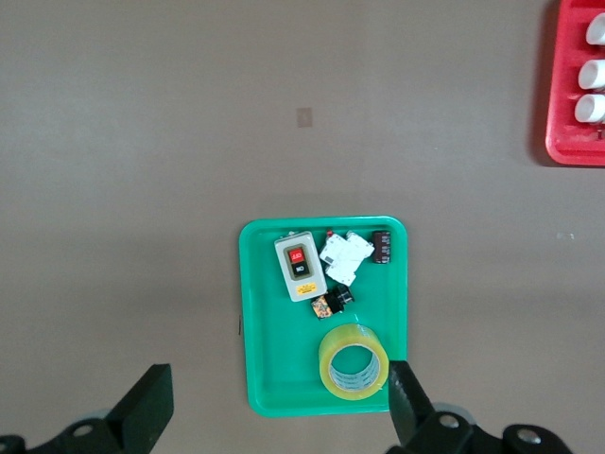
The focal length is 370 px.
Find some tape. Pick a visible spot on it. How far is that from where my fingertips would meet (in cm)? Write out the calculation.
Where the fingertips would meet: pixel (282, 369), depth ≈ 16.4 cm
Tape: pixel (352, 387), depth ≈ 59.6 cm
Forward = object depth - fingertip depth = 59.6 - 16.4 = 43.2 cm
Right of the fingertips ≈ 8.6 cm
Down from the fingertips ≈ 19.3 cm
Total distance = √(forward² + right² + down²) = √(43.2² + 8.6² + 19.3²) = 48.1 cm
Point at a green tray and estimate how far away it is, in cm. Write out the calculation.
Position in the image: (285, 333)
Edge pixels: (243, 319), (407, 313)
Size in the image = √((407 - 243)² + (319 - 313)²) = 164 px
Real size ≈ 26.4 cm
Distance = focal length · real size / size in the image = 370 · 26.4 / 164 = 59.6 cm
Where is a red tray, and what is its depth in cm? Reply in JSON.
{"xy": [574, 144], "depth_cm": 59.2}
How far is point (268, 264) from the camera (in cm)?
60.1
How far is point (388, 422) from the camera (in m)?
0.65
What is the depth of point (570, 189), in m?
0.60
